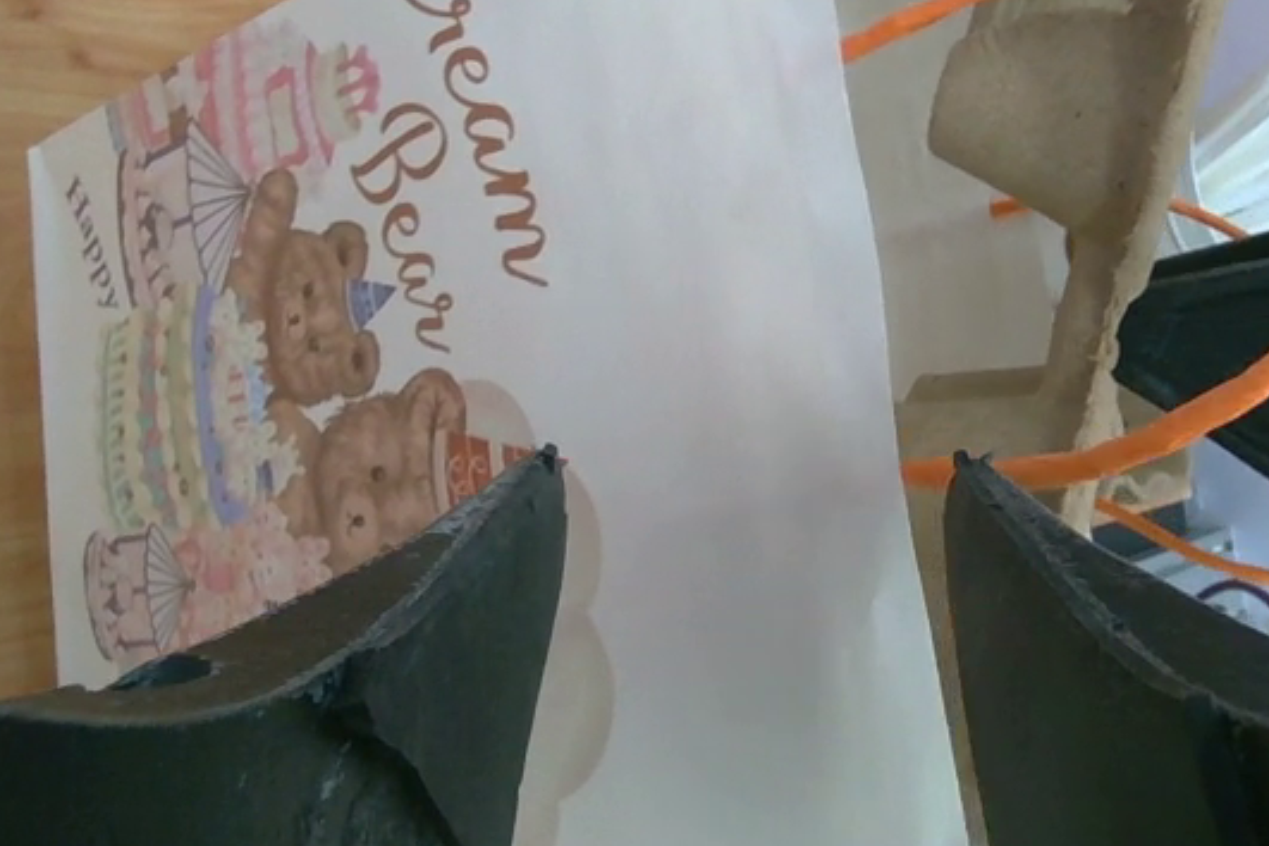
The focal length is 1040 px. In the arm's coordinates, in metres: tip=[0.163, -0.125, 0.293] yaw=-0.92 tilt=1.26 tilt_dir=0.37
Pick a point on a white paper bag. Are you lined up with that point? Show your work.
White paper bag: at (460, 228)
Going straight down, the gripper lands at: (678, 485)
Gap right in the picture ≈ -0.021 m
Gap up in the picture ≈ 0.050 m
Picture right, in the arm's axes = (cos(yaw), sin(yaw)) = (cos(-0.92), sin(-0.92)) = (0.606, -0.796)
Picture up, in the arm's axes = (-sin(yaw), cos(yaw)) = (0.796, 0.606)
Move = gap right × picture right + gap up × picture up = -0.021 × (0.606, -0.796) + 0.050 × (0.796, 0.606) = (0.027, 0.047) m
Target = tip + move = (0.163, -0.125) + (0.027, 0.047) = (0.190, -0.078) m
Distance to move = √(0.027² + 0.047²) = 0.054 m
Lined up (within 0.02 m)? 0.054 ≥ 0.02, so no
